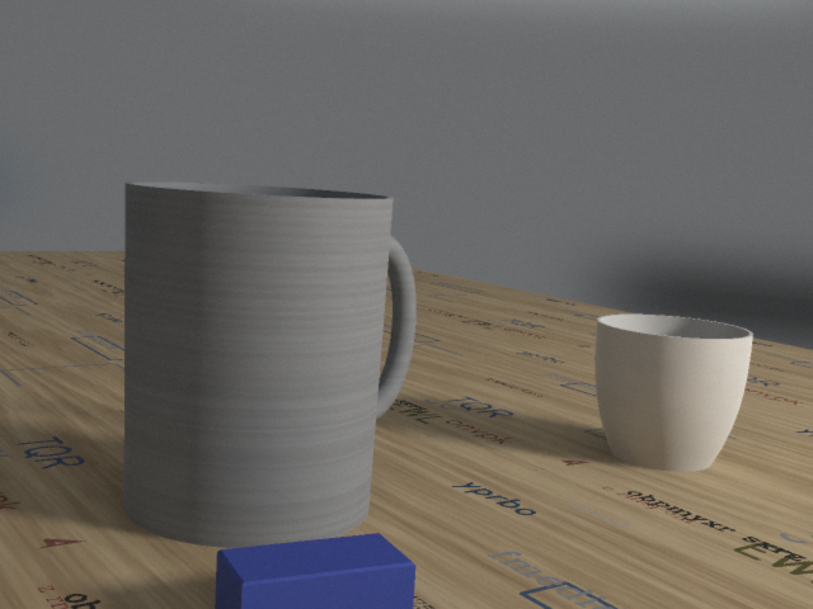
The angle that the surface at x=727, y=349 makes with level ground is 90 deg.
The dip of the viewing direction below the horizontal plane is 8 deg.
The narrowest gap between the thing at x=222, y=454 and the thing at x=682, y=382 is 3.6 in.
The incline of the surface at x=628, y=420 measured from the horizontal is 76 deg.
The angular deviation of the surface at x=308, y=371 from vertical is 1 deg.
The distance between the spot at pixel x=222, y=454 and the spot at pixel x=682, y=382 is 8.3 in.
